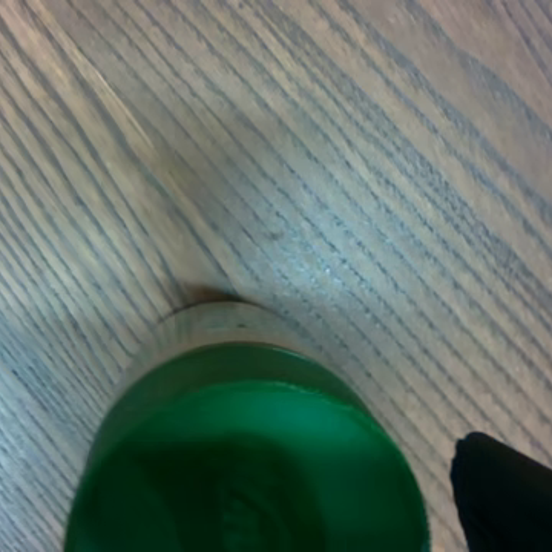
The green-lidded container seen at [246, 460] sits 19mm from the gripper's fingertips.
